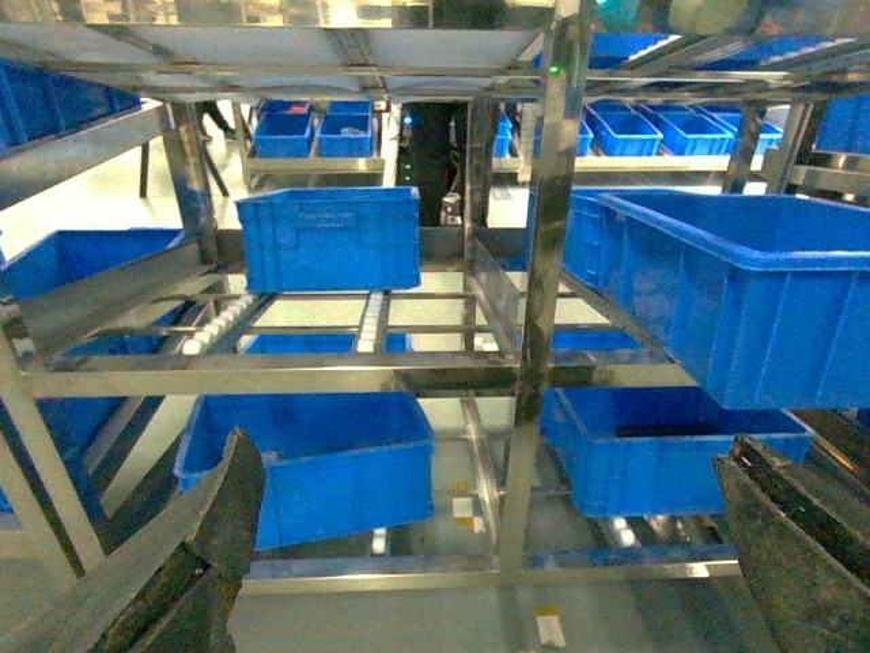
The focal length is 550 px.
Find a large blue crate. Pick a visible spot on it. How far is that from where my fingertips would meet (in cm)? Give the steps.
Where the fingertips would meet: pixel (494, 464), depth ≈ 10.0 cm
Large blue crate: pixel (313, 238), depth ≈ 96.3 cm
Ahead = object depth - fingertip depth = 96.3 - 10.0 = 86.3 cm
Right of the fingertips ≈ -24.1 cm
Down from the fingertips ≈ -19.9 cm
Total distance = √(ahead² + right² + down²) = √(86.3² + (-24.1)² + (-19.9)²) = 91.8 cm
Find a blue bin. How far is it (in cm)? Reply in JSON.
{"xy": [751, 286], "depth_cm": 52.4}
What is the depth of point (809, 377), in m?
0.56
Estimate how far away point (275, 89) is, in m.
0.97
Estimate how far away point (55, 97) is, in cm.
86.4
